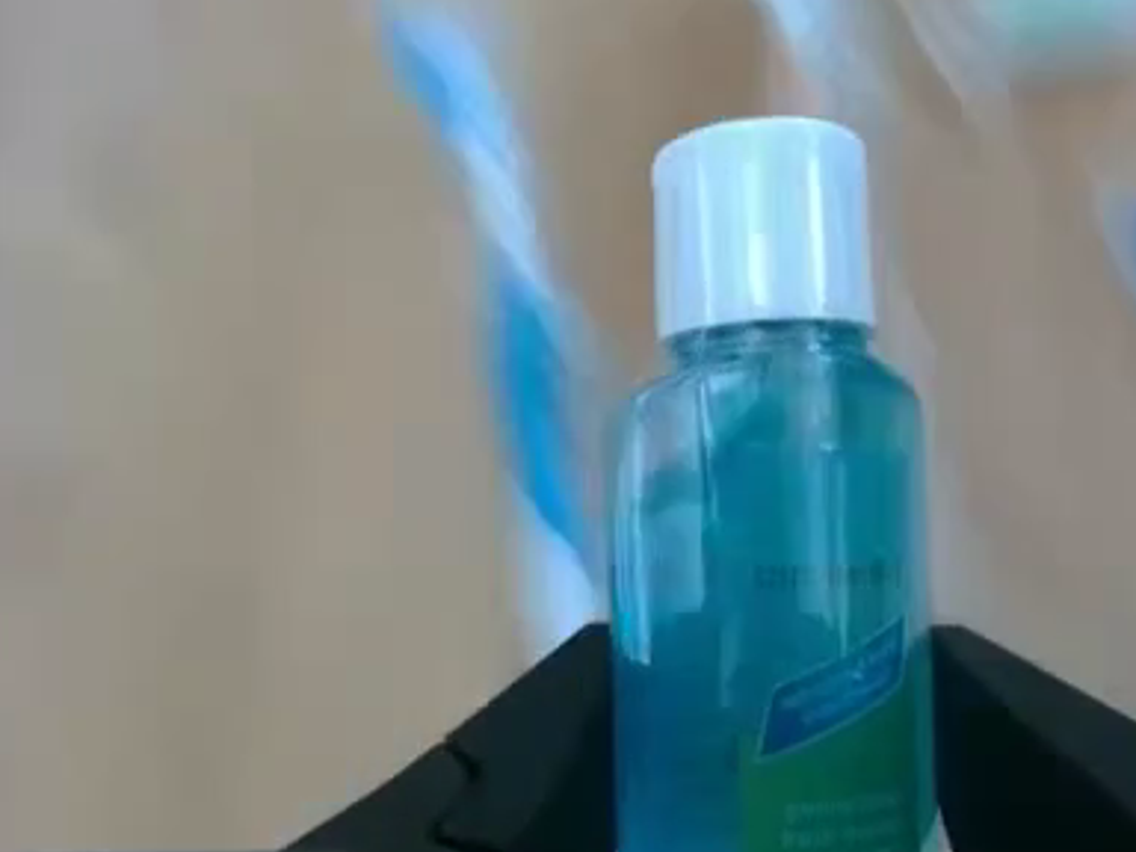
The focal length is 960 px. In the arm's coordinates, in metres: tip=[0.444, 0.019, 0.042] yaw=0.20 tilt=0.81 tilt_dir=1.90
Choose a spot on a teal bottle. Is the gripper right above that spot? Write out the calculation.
Teal bottle: at (773, 678)
Going straight down, the gripper lands at: (773, 658)
Gap right in the picture ≈ 0.001 m
Gap up in the picture ≈ -0.009 m
Picture right, in the arm's axes = (cos(yaw), sin(yaw)) = (cos(0.20), sin(0.20)) = (0.980, 0.199)
Picture up, in the arm's axes = (-sin(yaw), cos(yaw)) = (-0.199, 0.980)
Move = gap right * picture right + gap up * picture up = 0.001 * (0.980, 0.199) + (-0.009) * (-0.199, 0.980) = (0.003, -0.009) m
Goal = tip + move = (0.444, 0.019) + (0.003, -0.009) = (0.447, 0.010) m
Distance to move = sqrt(0.003^2 + (-0.009)^2) = 0.009 m
Lined up (within 0.02 m)? 0.009 < 0.02, so yes
